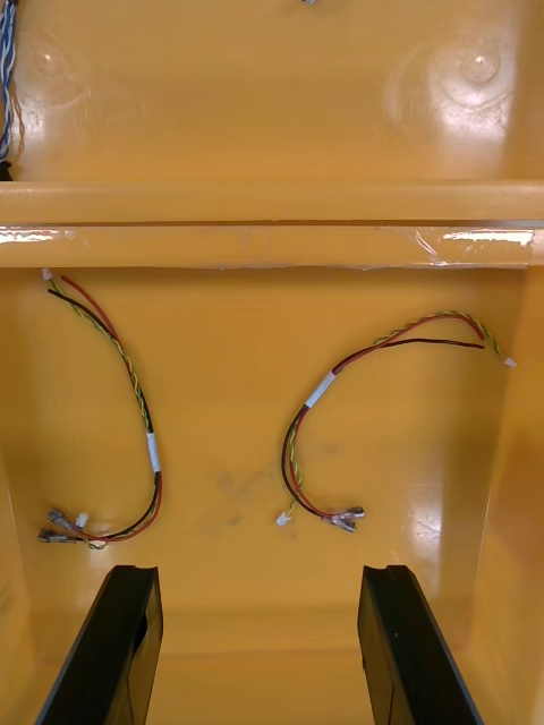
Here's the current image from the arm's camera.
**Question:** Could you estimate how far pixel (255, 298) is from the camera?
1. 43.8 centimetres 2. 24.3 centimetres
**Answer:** 2

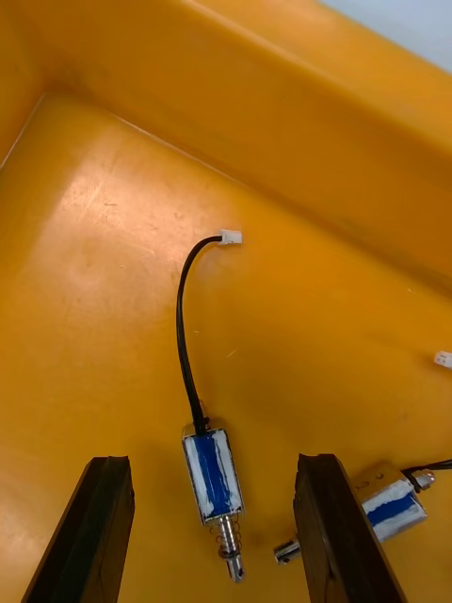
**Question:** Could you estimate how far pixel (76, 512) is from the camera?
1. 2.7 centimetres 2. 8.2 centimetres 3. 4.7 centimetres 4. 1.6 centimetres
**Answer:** 2

